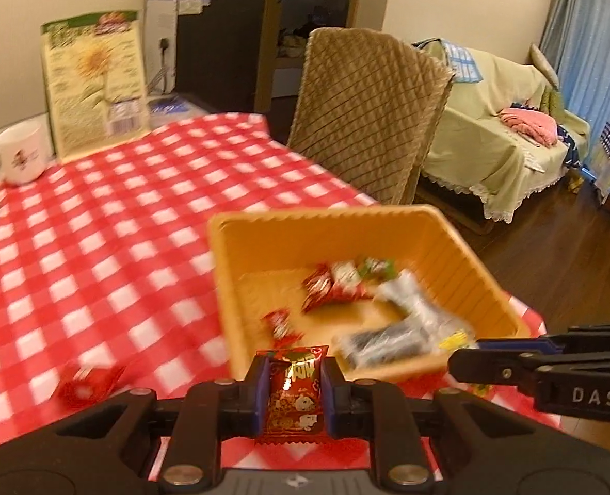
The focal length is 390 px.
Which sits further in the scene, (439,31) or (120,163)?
(439,31)

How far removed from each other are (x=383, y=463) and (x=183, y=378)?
28.1cm

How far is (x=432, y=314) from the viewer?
37.7 centimetres

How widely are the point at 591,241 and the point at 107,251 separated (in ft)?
10.04

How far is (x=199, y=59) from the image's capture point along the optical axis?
1029 mm

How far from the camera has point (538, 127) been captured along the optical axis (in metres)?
2.42

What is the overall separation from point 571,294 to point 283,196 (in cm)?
197.0

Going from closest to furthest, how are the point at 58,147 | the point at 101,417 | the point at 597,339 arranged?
the point at 101,417 < the point at 597,339 < the point at 58,147

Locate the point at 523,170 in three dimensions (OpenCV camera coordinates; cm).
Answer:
(109.6, -40.1, 168.8)

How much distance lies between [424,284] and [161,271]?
30.4 cm

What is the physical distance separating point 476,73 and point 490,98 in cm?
52.9

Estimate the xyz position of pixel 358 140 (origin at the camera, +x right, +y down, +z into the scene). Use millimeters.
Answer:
(148, -295, 1024)

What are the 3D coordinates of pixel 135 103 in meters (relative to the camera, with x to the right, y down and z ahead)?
(-0.316, -0.277, 0.642)

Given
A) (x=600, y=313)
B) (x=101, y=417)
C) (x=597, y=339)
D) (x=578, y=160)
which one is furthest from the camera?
(x=578, y=160)

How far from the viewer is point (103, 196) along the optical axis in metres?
0.50

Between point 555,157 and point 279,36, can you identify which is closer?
point 555,157

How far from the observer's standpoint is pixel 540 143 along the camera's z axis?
7.885ft

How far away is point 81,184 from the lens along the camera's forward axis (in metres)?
0.52

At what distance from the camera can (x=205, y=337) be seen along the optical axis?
34.3 centimetres

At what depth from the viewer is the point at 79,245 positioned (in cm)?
41.5

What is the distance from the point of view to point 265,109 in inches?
120.64

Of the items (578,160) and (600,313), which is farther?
(578,160)

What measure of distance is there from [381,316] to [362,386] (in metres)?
0.31
